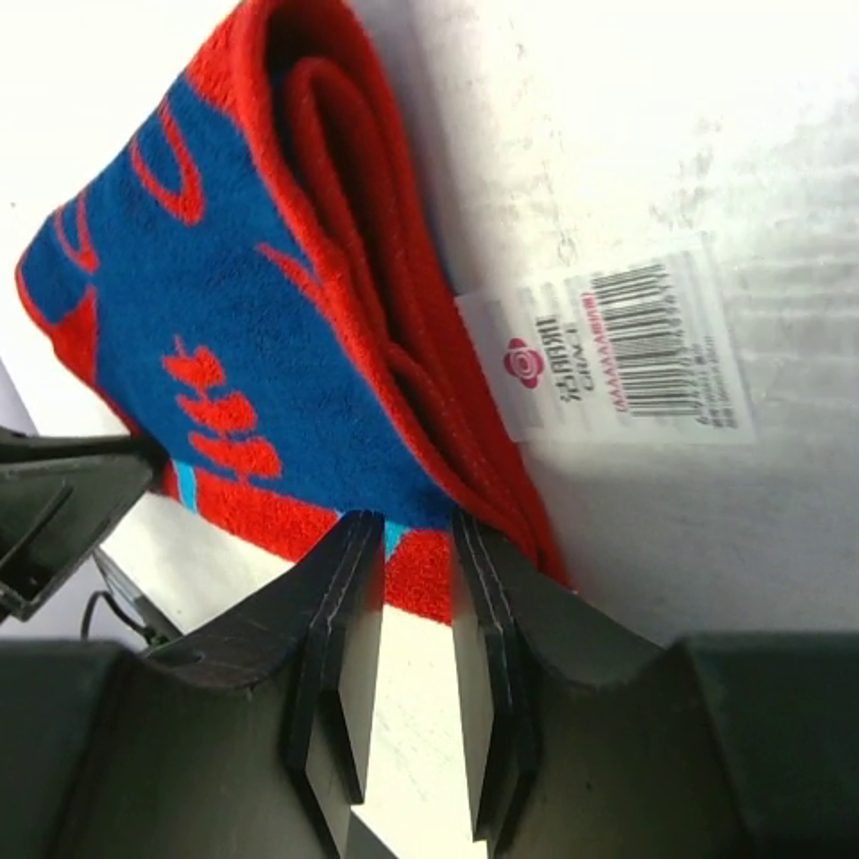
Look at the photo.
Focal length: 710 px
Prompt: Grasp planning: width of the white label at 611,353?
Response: ~2.8 cm

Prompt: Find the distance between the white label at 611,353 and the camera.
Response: ~11.0 cm

